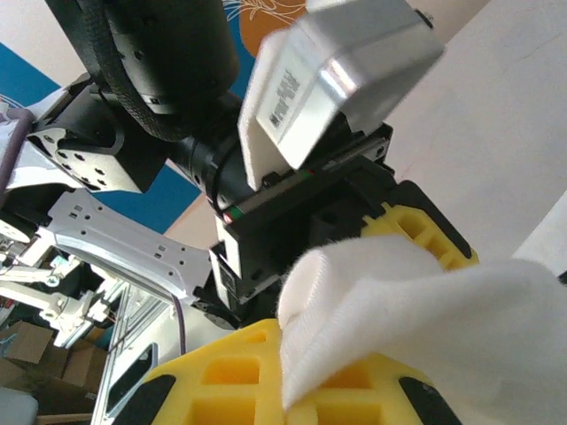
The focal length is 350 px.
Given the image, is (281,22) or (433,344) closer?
(433,344)

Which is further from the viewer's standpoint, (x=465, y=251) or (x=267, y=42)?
(x=465, y=251)

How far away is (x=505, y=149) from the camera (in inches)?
16.43

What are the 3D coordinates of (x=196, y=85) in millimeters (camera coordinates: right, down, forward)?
(-38, -57, 155)

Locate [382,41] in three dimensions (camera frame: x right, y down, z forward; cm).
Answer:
(2.6, -4.4, 8.8)

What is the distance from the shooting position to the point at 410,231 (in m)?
0.135

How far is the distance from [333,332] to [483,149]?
463mm

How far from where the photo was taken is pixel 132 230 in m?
0.416

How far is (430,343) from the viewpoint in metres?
0.073

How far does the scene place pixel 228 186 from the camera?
0.547 feet

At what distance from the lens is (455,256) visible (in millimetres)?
130

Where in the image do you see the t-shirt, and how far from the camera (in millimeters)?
[443,310], 67 millimeters

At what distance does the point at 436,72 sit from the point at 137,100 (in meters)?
0.597

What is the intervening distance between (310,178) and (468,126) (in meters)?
0.438

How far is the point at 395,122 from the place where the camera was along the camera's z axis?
609mm

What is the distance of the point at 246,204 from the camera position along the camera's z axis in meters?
0.127

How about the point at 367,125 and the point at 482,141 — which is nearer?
the point at 367,125

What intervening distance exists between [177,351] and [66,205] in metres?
0.401
